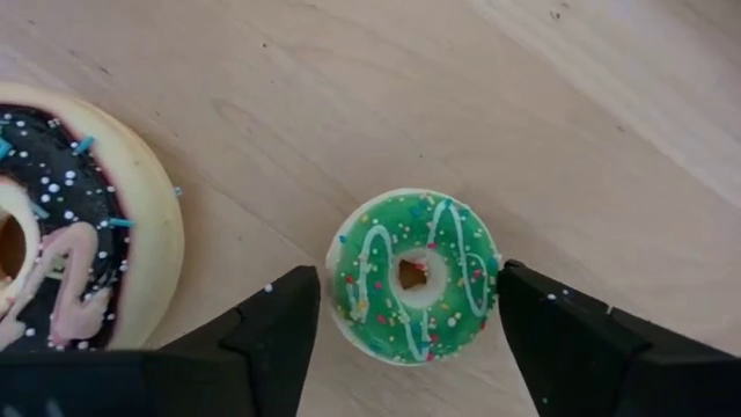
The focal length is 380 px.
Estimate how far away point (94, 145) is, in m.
0.086
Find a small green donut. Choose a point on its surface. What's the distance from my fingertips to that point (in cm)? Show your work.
Where the fingertips would meet: at (410, 276), depth ≈ 10.9 cm
Small green donut: at (412, 256), depth ≈ 10.1 cm
Ahead = object depth − fingertip depth = 10.1 − 10.9 = -0.8 cm
Right of the fingertips ≈ 0.0 cm
Down from the fingertips ≈ -0.7 cm
Distance = √(ahead² + right² + down²) = √((-0.8)² + 0.0² + (-0.7)²) = 1.1 cm
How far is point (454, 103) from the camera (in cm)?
11.9
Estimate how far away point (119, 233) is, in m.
0.085
